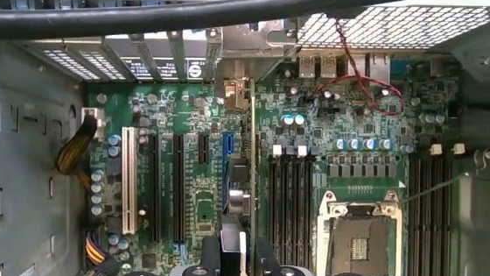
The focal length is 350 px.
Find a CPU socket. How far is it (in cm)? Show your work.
Position in the image: (358, 246)
Opposite edges: (316, 240), (402, 240)
Span in pixels = 402 - 316 = 86 px
True span ≈ 7.8 cm
Distance = focal length × true span / span in pixels = 350 × 7.8 / 86 = 31.7 cm
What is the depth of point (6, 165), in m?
0.177
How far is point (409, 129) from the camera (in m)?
0.299
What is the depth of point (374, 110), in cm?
29.7
